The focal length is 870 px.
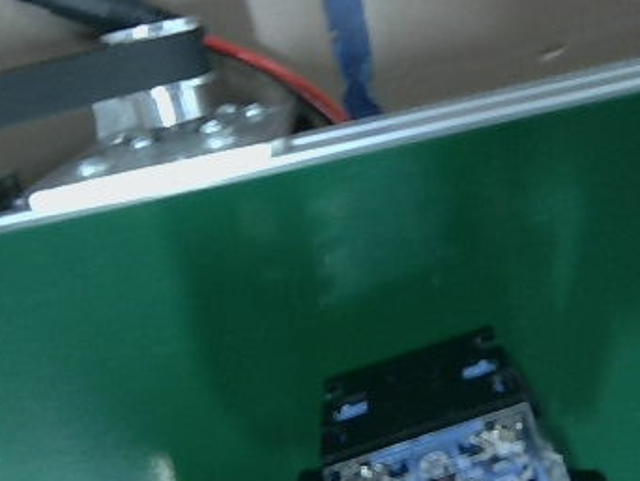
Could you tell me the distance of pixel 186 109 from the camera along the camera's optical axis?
0.185m

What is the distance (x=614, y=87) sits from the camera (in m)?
0.152

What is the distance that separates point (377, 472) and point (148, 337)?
5.2cm

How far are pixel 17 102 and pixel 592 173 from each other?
0.112m

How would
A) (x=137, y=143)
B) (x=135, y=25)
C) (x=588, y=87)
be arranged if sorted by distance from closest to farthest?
(x=588, y=87)
(x=137, y=143)
(x=135, y=25)

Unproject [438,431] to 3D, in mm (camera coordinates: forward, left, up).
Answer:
(142, -19, -31)

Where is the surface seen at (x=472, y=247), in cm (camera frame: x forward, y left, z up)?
(16.0, -2.8, -0.1)

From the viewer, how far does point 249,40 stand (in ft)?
0.724

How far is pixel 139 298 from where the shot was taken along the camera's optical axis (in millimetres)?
164

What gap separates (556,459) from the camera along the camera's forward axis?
0.140 meters

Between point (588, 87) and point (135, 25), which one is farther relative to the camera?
point (135, 25)

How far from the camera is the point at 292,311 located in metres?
0.164

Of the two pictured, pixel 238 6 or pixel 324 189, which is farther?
pixel 238 6

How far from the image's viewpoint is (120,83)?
0.179m

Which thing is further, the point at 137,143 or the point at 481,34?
the point at 481,34

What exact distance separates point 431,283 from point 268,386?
3.7cm

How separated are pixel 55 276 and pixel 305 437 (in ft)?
0.185

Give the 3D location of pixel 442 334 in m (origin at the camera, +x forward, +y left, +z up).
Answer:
(0.165, -0.023, -0.018)

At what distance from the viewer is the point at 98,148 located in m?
0.183

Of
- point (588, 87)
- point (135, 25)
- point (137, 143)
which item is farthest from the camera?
point (135, 25)

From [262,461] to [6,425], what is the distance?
0.161 ft

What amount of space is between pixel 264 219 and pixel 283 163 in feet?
0.036

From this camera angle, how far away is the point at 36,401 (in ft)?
0.558
